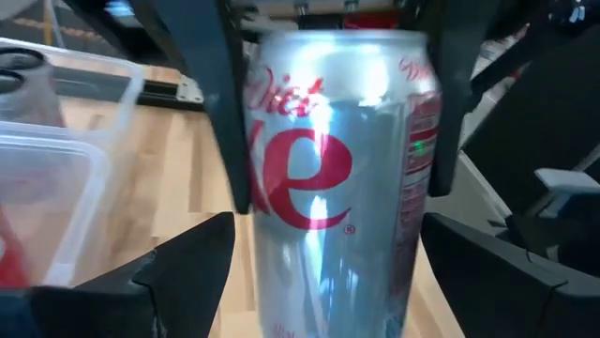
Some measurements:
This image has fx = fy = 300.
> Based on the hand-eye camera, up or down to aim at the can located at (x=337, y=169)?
up
